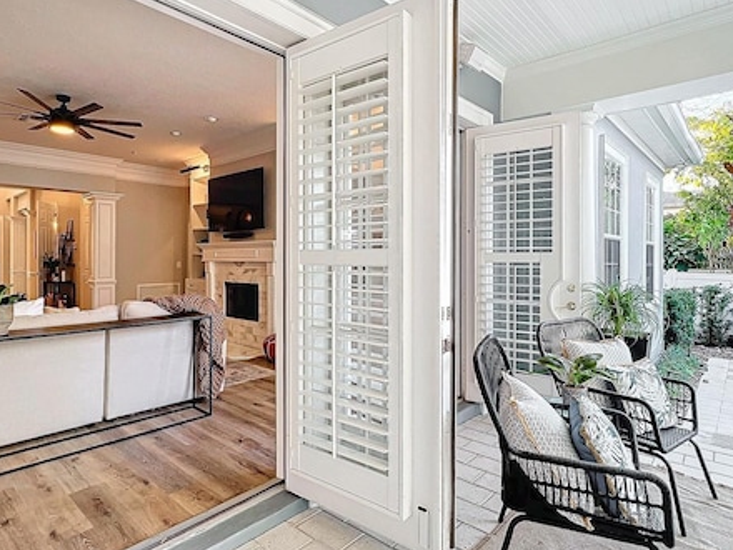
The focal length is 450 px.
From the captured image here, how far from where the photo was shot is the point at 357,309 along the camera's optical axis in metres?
1.98

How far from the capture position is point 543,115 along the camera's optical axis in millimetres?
3628

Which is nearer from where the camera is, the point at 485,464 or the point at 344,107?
the point at 344,107

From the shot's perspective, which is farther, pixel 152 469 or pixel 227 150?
pixel 227 150

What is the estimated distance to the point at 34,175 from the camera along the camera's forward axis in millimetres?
6640

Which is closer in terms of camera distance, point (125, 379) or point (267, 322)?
point (125, 379)

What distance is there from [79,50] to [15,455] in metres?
3.03

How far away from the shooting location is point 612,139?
15.4ft

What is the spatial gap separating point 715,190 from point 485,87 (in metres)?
6.00

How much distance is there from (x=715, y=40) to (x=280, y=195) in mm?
3053

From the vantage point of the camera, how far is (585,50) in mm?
3493

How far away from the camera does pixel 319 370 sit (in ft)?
7.06

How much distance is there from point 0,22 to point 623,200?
5.85 metres

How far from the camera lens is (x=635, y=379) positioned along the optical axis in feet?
7.94

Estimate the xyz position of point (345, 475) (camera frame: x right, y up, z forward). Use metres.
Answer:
(-0.09, -0.88, 2.01)

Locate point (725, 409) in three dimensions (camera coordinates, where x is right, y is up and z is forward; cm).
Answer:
(308, -115, 400)

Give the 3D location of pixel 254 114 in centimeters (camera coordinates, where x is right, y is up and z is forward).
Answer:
(-134, 191, 528)

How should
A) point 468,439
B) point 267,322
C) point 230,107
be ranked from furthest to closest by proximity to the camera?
1. point 267,322
2. point 230,107
3. point 468,439

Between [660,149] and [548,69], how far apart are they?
350 cm

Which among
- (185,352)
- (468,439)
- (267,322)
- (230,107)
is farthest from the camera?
(267,322)

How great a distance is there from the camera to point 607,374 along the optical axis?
7.53 feet

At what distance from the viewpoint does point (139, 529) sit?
2.16 metres

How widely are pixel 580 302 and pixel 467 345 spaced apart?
0.98 metres
